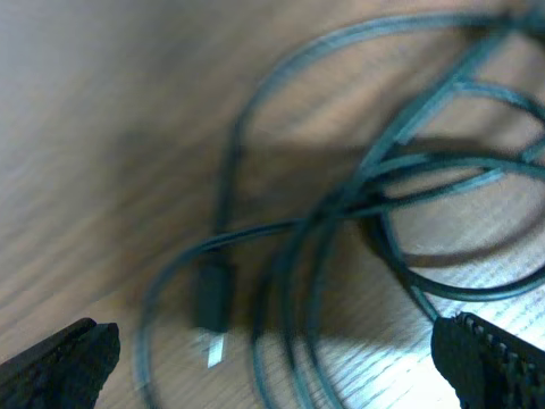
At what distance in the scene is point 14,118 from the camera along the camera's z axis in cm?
17.5

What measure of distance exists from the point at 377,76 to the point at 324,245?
69 millimetres

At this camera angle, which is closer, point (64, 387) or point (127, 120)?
point (64, 387)

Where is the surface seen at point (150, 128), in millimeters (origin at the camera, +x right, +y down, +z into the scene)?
(-53, -33, 161)

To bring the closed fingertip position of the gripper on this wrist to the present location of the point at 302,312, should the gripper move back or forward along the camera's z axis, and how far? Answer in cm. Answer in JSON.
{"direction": "forward", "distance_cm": 4.8}

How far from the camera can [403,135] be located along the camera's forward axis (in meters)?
0.140

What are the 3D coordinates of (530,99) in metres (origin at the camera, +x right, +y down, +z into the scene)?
(0.094, -0.038, 0.132)

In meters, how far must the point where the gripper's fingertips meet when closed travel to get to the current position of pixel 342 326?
0.054

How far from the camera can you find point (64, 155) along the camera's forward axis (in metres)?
0.168

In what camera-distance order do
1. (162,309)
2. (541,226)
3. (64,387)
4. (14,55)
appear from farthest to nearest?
(14,55) > (162,309) > (541,226) > (64,387)

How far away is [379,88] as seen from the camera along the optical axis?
14.4cm

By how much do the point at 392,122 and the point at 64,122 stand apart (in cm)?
14.5

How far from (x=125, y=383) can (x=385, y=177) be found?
0.449 feet

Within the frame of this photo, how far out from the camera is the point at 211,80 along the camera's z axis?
15.7 cm

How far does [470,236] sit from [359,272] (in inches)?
1.67

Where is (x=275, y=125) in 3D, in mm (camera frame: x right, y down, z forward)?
(1, -32, 150)

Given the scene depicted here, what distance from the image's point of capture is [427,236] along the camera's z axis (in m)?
0.137

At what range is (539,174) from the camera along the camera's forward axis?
0.129m

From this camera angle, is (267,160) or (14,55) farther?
(14,55)

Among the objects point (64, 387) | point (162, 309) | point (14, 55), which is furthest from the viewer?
point (14, 55)

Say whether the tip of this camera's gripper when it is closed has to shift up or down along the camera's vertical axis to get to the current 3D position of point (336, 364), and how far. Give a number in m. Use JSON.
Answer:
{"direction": "down", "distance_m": 0.027}

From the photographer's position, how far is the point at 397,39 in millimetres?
143

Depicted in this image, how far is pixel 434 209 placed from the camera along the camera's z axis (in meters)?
0.137

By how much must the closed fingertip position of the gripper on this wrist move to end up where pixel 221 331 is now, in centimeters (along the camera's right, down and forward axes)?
(-2.0, 1.6, 5.1)

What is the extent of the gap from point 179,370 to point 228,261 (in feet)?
0.163

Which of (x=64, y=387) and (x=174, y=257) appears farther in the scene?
(x=174, y=257)

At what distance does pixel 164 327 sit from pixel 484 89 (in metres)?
0.157
